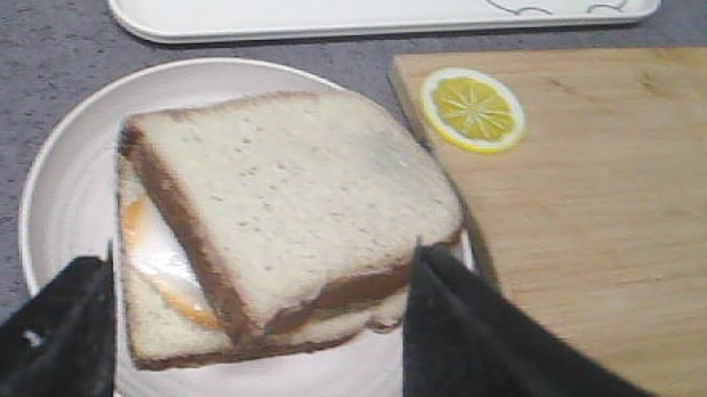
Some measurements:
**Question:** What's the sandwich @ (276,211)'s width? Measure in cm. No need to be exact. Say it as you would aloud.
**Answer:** fifteen centimetres

